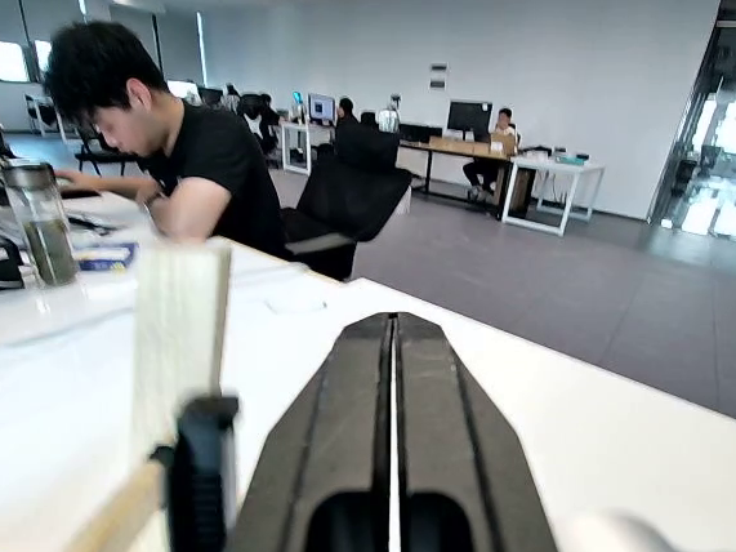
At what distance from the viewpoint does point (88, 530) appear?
77mm

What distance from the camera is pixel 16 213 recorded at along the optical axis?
61.4 cm

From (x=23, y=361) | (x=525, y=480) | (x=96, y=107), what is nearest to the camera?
(x=525, y=480)

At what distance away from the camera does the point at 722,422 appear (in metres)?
0.429

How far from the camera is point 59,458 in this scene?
0.326m

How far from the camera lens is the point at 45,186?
61.3 cm

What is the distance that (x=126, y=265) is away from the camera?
0.693m

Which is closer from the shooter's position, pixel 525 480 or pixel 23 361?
pixel 525 480

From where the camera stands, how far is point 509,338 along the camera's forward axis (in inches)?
22.44

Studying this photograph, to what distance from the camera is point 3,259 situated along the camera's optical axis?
61.4 centimetres

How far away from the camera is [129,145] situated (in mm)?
880

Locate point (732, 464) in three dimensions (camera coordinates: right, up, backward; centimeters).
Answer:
(37.3, -19.3, -36.7)

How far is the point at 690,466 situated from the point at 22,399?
656 millimetres

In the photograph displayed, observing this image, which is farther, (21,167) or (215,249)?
(21,167)

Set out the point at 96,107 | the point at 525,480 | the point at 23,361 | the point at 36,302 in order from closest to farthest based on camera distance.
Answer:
1. the point at 525,480
2. the point at 23,361
3. the point at 36,302
4. the point at 96,107

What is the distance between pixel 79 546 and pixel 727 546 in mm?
438

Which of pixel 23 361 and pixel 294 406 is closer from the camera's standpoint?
pixel 294 406

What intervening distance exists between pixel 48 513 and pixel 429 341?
13.97 inches

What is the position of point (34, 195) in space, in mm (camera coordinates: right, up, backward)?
(-490, 117, -607)

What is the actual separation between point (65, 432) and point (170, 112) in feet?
2.506

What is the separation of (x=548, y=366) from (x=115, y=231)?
84.7 centimetres

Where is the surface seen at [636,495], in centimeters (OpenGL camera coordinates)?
(23.9, -19.6, -32.7)

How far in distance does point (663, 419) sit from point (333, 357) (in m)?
0.516
